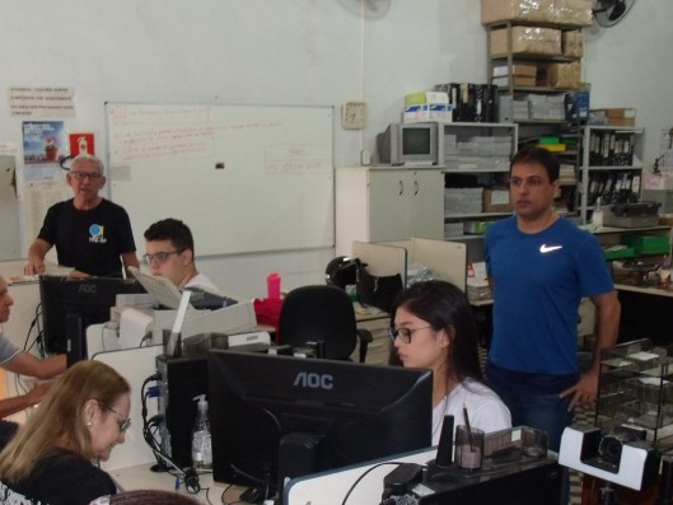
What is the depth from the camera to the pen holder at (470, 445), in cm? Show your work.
Edges: (470, 428), (467, 470)
Physical span across the line of sight: about 8.3 cm
Span in the image = sqrt((470 - 467)^2 + (470 - 428)^2) = 42 px
Focal length: about 820 px
Depth = focal length * physical span / span in the image = 820 * 8.3 / 42 = 162.0 cm
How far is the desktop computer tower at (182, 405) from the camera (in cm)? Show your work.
Edges: (183, 356), (184, 468)
Physical span across the line of sight: about 33.9 cm
Span in the image = sqrt((184 - 183)^2 + (468 - 356)^2) = 112 px
Depth = focal length * physical span / span in the image = 820 * 33.9 / 112 = 248.2 cm
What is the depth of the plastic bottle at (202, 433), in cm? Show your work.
Edges: (199, 396), (202, 471)
Physical span across the line of sight: about 22.8 cm
Span in the image = sqrt((202 - 199)^2 + (471 - 396)^2) = 75 px
Depth = focal length * physical span / span in the image = 820 * 22.8 / 75 = 249.3 cm
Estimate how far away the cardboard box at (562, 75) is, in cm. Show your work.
Edges: (547, 75), (581, 75)
Physical span across the line of sight: about 30.3 cm
Span in the image = 581 - 547 = 34 px
Depth = focal length * physical span / span in the image = 820 * 30.3 / 34 = 730.8 cm
